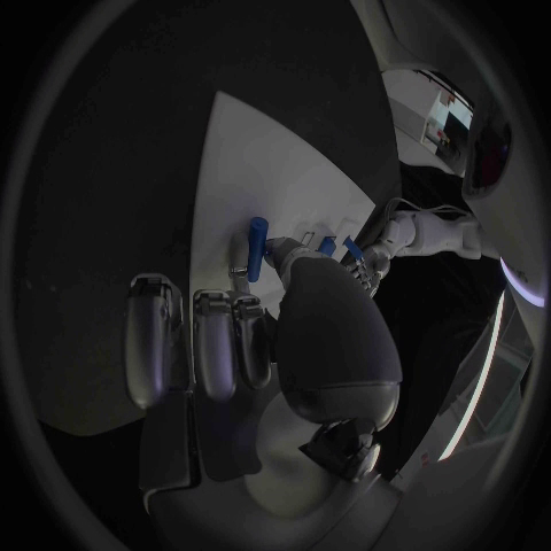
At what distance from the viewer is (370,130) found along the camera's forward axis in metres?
0.15

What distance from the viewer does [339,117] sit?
11.2 cm

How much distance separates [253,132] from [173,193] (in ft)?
0.19

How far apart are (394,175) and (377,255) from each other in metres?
0.19

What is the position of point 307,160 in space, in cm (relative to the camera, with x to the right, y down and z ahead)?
(3.2, -8.3, 12.4)

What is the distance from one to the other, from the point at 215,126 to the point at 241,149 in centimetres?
2.2

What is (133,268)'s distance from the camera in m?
0.09

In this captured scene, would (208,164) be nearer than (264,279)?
Yes

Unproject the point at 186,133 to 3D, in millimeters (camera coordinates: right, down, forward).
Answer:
(-47, -62, 64)

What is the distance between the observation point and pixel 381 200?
0.35 meters

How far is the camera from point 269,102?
76 millimetres

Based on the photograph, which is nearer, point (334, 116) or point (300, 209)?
point (334, 116)

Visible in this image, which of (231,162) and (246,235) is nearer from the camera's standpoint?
(231,162)

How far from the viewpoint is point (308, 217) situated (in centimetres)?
18.0

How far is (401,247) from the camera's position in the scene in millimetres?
372

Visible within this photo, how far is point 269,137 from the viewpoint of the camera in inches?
3.61

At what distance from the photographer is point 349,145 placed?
14.4 cm

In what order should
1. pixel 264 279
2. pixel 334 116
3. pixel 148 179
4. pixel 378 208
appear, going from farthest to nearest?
pixel 378 208, pixel 264 279, pixel 334 116, pixel 148 179

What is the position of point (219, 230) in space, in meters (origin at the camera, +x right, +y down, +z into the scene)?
(-0.041, -0.028, 0.117)

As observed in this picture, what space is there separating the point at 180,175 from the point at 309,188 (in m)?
0.12

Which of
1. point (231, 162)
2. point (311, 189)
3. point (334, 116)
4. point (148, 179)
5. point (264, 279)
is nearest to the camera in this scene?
point (148, 179)

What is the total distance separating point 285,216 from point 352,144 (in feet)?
0.38

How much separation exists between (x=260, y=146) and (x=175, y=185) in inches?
2.34
